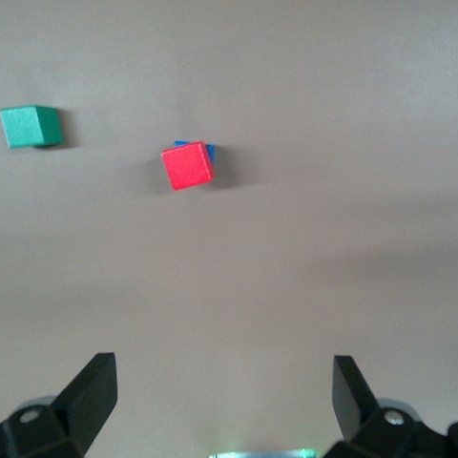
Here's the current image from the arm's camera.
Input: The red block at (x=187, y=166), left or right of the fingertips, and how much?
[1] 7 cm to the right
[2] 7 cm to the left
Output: 2
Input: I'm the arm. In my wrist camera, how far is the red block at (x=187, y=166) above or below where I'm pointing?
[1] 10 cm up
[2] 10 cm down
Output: 1
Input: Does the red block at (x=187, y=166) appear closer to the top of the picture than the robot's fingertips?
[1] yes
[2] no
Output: 1
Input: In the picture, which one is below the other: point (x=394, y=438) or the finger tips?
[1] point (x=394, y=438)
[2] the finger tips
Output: 1
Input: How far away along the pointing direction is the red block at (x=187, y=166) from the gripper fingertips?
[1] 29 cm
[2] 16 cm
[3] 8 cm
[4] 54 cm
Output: 1
